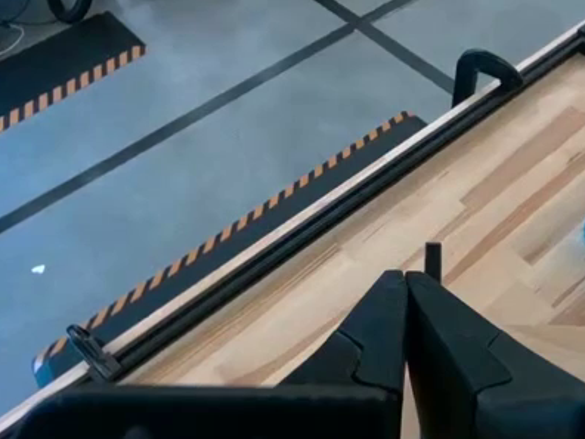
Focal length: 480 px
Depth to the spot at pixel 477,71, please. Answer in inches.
25.5 inches.
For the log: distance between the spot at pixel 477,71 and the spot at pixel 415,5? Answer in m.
About 1.830 metres apart.
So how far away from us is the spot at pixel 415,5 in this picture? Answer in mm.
Estimated at 2242 millimetres.
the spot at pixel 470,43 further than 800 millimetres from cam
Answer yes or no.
yes
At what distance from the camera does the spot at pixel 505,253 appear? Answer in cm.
Around 49.9 centimetres.
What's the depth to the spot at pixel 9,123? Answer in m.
Estimated at 2.229 metres.
